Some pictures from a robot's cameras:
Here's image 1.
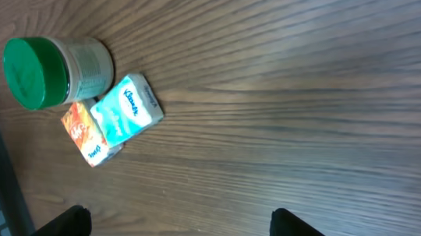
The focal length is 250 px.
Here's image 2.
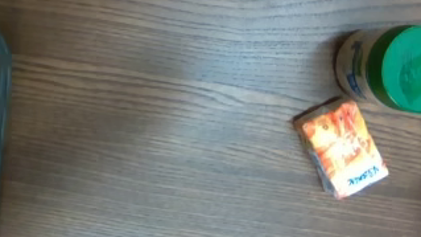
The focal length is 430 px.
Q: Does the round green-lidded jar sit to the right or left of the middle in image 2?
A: Right.
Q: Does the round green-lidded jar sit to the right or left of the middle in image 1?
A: Left.
